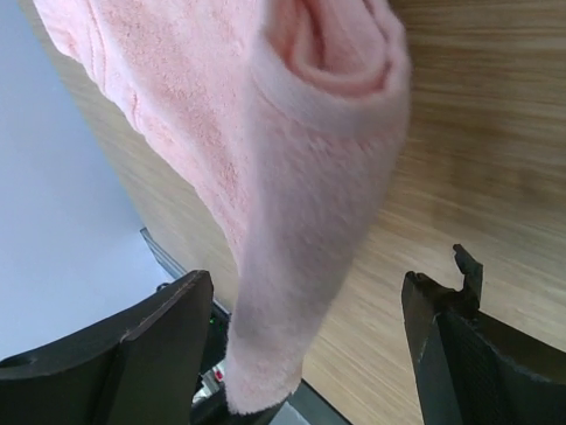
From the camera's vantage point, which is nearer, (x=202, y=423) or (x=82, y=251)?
(x=202, y=423)

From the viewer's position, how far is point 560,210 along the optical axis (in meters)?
0.116

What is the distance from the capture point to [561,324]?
5.38 inches

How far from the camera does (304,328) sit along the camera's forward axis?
5.55 inches

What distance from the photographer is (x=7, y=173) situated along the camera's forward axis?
0.715 m

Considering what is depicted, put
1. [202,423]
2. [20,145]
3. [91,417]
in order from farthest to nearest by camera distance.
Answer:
[20,145] > [202,423] > [91,417]

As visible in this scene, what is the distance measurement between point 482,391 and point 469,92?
7.8 cm

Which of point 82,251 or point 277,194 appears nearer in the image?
point 277,194

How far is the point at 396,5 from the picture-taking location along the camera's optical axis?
4.95 inches

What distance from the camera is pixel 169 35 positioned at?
0.695ft

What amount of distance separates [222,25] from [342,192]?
0.103 meters

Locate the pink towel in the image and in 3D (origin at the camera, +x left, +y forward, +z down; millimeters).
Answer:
[231,119], at (22, 200, -40)

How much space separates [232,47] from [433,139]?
0.277 ft

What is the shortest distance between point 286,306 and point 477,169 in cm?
7.0

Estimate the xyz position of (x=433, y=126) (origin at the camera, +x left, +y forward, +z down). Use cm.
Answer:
(-4.6, 13.8, -2.6)

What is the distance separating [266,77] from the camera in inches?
3.89

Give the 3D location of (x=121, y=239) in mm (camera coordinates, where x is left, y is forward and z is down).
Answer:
(292, 850, 50)

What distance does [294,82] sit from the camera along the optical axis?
9.6 cm
